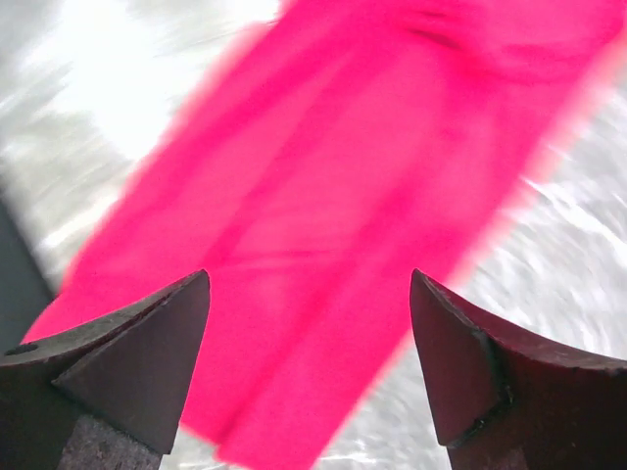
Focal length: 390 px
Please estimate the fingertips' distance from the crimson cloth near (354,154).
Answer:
approx. 6.7 inches
